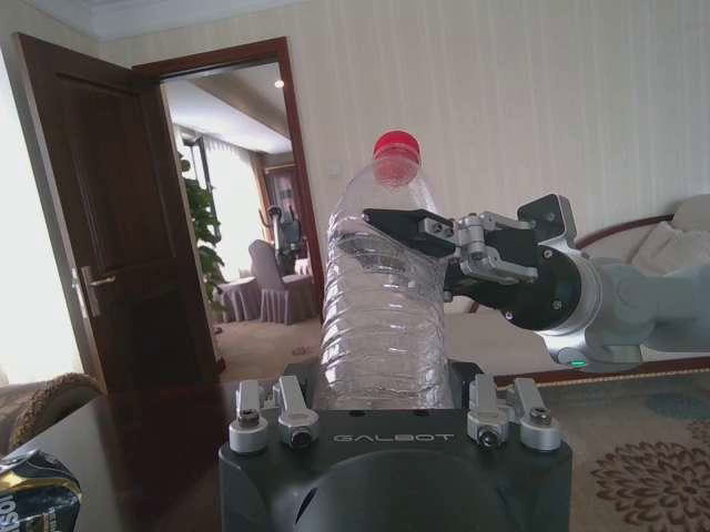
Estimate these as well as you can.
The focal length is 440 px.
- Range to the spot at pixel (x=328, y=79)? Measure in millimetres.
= 2397
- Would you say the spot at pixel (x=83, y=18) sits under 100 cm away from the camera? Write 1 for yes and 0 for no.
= 0
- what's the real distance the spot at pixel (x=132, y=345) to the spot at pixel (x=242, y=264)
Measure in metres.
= 1.809
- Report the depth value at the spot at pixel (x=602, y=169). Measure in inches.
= 92.7
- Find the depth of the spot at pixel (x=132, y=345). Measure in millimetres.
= 2197
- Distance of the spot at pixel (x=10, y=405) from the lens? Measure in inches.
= 43.1
